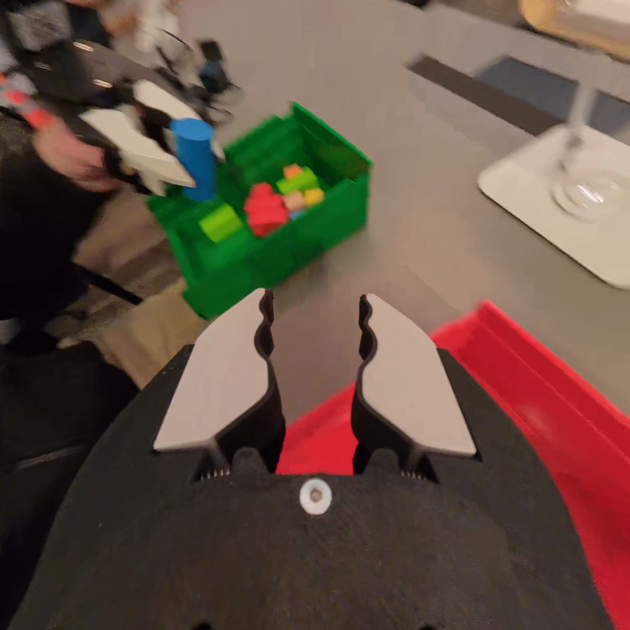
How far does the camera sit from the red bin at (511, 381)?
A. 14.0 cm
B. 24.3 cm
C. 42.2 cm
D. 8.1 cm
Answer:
B. 24.3 cm
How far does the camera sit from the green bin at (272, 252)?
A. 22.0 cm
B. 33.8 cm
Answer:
B. 33.8 cm
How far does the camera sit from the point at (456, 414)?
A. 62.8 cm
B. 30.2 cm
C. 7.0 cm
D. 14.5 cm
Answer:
C. 7.0 cm
